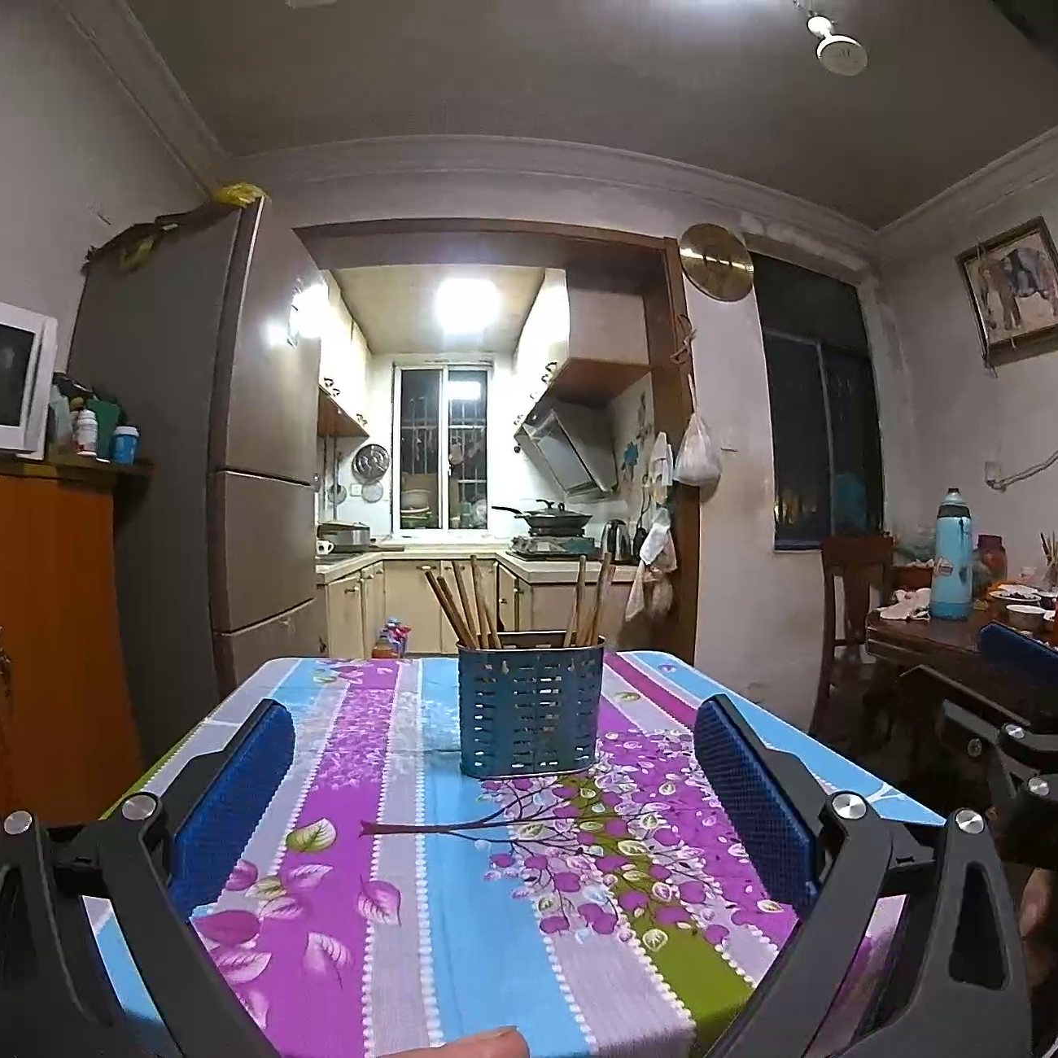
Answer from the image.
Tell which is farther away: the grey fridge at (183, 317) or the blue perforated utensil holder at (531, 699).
the grey fridge

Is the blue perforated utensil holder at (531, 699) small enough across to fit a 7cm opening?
no

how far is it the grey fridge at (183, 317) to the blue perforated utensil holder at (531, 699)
44.1in

